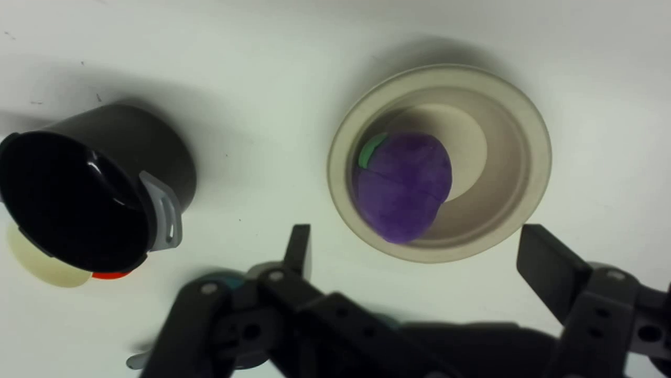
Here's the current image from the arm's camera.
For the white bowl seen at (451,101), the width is 158 millimeters.
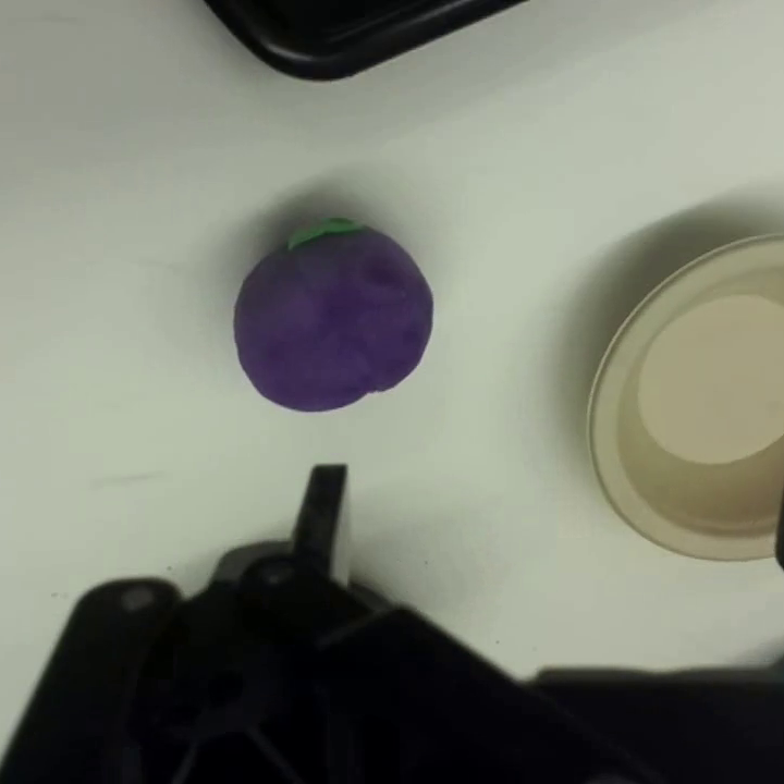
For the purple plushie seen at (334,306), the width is 77 millimeters.
